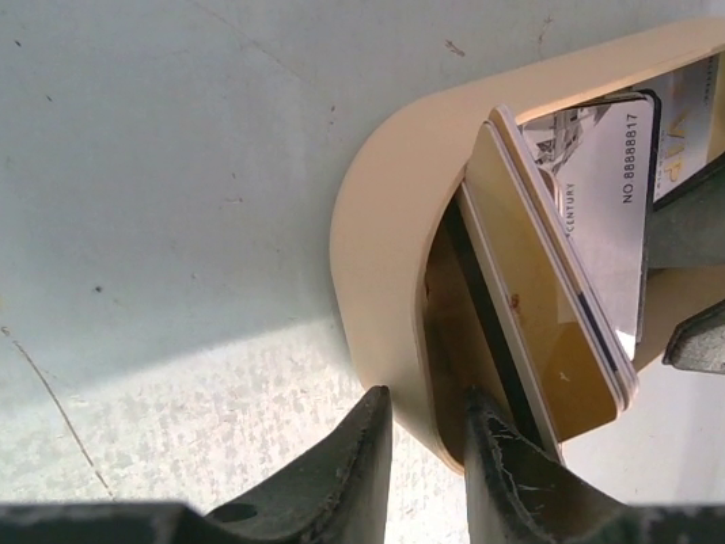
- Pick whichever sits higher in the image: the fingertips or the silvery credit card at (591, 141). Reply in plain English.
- The silvery credit card at (591, 141) is higher in the image.
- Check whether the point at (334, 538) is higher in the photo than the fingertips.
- No.
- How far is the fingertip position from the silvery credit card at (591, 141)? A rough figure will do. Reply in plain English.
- 75 millimetres.
